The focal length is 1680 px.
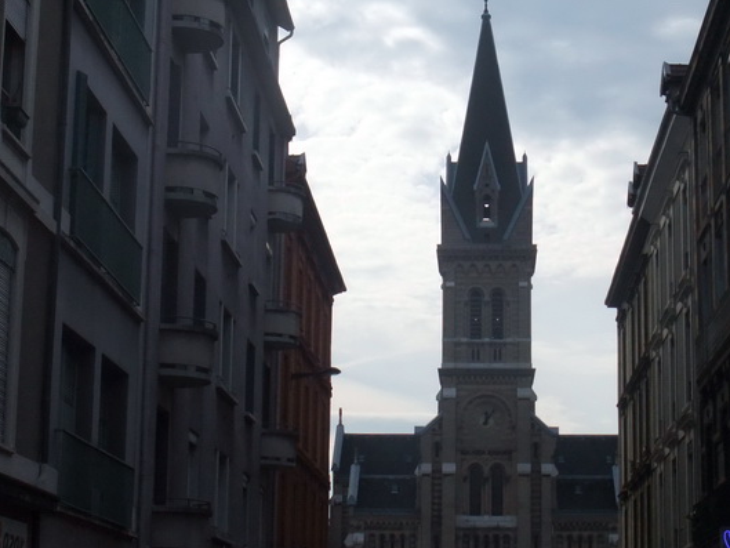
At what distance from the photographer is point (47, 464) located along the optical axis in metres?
19.6

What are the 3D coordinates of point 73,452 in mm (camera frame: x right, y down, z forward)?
(-3601, 2207, 21068)

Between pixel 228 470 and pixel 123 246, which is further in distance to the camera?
pixel 228 470

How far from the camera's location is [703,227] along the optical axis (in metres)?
36.9

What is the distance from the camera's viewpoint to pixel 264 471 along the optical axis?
39.2 metres

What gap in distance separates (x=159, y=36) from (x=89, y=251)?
6161mm

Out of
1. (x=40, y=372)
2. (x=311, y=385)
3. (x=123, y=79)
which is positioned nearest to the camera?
(x=40, y=372)

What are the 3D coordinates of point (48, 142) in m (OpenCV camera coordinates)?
(-3.69, -1.53, 19.96)

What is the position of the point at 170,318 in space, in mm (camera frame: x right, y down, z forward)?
(-3153, 719, 27548)

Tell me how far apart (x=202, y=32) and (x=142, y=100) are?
125 inches

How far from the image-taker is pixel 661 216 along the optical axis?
151 feet

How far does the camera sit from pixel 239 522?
35.2 m

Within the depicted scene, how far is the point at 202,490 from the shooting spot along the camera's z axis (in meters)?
30.2

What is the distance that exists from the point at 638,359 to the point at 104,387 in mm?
31349

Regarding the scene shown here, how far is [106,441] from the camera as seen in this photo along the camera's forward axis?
24.0 m

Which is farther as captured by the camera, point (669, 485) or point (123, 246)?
point (669, 485)

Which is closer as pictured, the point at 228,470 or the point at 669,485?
the point at 228,470

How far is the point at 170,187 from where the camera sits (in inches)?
1055

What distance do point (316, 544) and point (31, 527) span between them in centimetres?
3355

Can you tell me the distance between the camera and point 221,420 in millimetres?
32912

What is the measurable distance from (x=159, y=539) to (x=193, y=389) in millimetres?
3861

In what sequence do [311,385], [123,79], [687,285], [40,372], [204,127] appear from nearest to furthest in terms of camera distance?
[40,372] → [123,79] → [204,127] → [687,285] → [311,385]

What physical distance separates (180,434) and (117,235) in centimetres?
586
